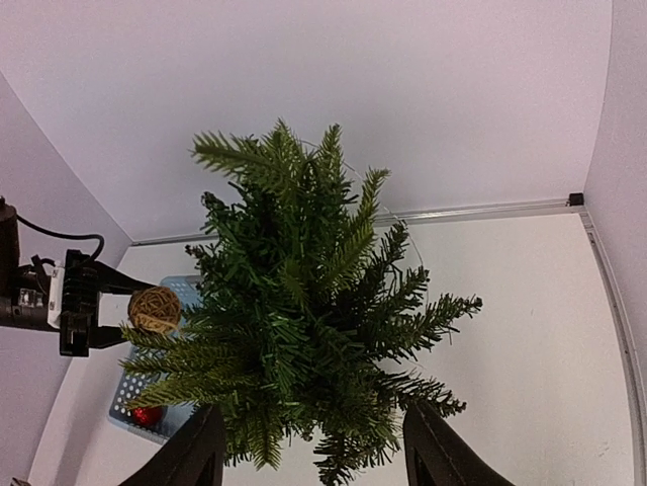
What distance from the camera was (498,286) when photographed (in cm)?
50.0

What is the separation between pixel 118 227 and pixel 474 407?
970 millimetres

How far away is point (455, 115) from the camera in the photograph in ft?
1.646

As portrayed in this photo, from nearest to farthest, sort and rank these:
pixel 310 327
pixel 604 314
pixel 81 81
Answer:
pixel 310 327
pixel 604 314
pixel 81 81

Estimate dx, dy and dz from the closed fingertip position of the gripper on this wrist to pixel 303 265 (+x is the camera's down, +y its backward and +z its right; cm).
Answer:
(-4.0, -10.0, -0.6)

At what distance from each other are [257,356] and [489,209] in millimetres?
566

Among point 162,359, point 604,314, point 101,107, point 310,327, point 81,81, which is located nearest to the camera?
point 162,359

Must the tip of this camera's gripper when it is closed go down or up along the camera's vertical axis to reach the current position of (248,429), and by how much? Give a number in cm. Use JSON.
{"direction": "down", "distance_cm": 5.7}

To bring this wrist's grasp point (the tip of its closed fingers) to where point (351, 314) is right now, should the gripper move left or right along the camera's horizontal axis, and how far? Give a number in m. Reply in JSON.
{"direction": "right", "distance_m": 0.026}

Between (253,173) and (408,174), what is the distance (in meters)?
0.491

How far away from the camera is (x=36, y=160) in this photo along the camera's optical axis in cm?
64.2

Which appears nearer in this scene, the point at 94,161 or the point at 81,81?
the point at 81,81

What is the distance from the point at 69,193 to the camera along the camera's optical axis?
74.0 centimetres

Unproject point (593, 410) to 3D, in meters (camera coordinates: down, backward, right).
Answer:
(0.223, -0.323, 0.370)

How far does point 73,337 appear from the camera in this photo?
10.03 inches

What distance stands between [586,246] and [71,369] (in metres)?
1.125

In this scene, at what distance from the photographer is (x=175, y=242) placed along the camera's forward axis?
84.8 cm

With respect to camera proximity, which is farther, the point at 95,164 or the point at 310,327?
the point at 95,164

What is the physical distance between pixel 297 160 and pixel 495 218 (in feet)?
1.772

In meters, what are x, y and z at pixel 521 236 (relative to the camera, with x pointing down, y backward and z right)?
(-0.012, -0.542, 0.362)

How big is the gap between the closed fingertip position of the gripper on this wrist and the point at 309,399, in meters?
0.092

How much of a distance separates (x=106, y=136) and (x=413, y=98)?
0.632m

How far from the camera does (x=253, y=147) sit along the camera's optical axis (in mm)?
173

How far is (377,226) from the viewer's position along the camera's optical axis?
666mm

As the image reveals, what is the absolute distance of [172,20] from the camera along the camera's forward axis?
0.440 metres

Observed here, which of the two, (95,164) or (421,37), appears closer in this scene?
(421,37)

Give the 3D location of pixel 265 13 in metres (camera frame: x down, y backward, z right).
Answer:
(-0.331, -0.423, -0.074)
